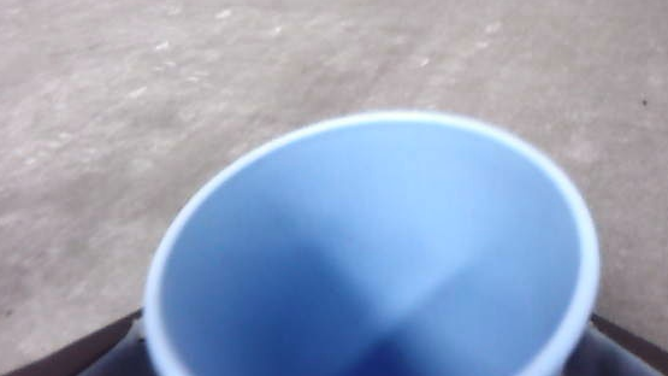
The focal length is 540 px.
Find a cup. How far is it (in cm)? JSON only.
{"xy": [371, 282], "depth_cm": 15.1}
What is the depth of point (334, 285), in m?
0.15
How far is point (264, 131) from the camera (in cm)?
34.5
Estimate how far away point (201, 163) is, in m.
0.33
